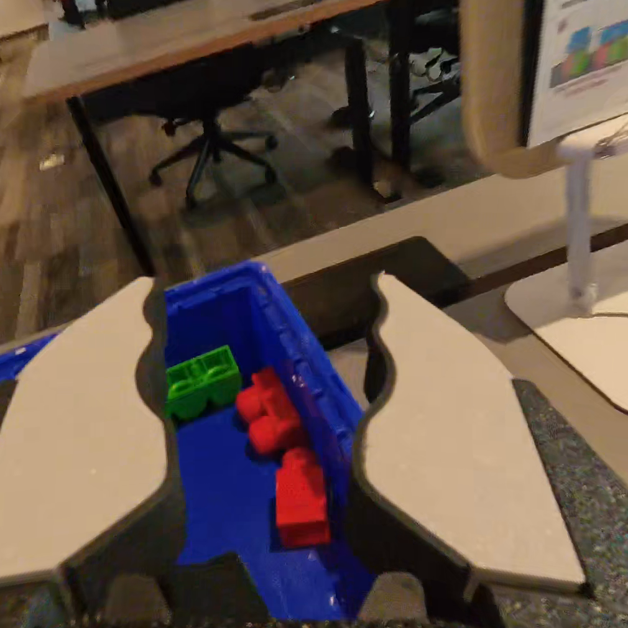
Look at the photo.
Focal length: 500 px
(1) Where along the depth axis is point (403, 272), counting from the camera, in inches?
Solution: It's 20.5 in away.
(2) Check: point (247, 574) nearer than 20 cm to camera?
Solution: nope
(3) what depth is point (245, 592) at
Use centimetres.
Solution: Around 28.8 cm.
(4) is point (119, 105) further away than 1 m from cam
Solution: yep
